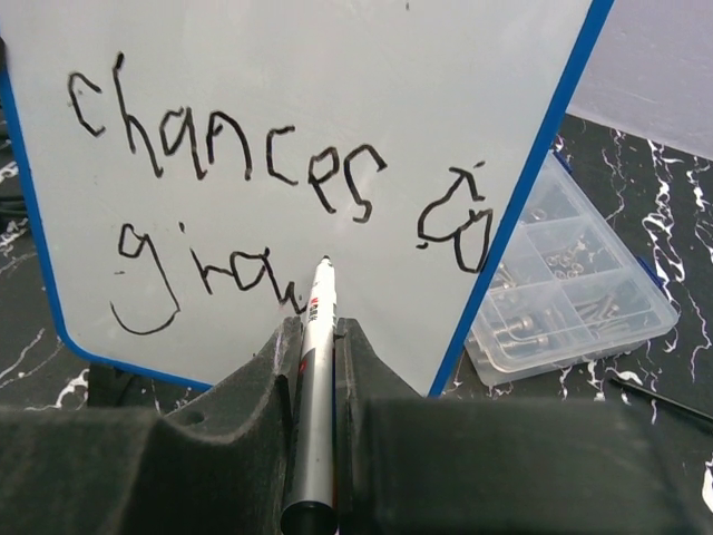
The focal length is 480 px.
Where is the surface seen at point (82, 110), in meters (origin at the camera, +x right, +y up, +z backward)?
(-0.106, 0.061, -0.184)

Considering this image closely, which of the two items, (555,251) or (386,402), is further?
(555,251)

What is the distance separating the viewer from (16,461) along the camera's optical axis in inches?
1.21

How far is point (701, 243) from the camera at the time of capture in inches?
16.85

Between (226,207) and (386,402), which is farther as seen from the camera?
(226,207)

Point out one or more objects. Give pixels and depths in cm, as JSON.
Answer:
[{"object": "black handwriting", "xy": [246, 156], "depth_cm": 18.5}, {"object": "silver marker", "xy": [315, 380], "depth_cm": 10.4}]

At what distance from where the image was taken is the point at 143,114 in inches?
7.12

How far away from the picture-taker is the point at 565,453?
0.106ft

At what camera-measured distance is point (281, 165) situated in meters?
0.19

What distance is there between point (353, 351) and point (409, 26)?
0.343 feet

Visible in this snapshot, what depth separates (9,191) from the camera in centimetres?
36.7

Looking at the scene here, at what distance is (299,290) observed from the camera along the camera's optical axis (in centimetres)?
22.1

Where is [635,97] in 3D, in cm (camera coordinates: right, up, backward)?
(28.8, 17.5, -50.4)

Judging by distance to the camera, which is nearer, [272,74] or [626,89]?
[272,74]

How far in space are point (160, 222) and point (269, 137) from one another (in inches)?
2.60

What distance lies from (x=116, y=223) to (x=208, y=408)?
6.39 inches

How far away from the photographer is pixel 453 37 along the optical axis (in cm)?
15.2

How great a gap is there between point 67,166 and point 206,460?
200 mm
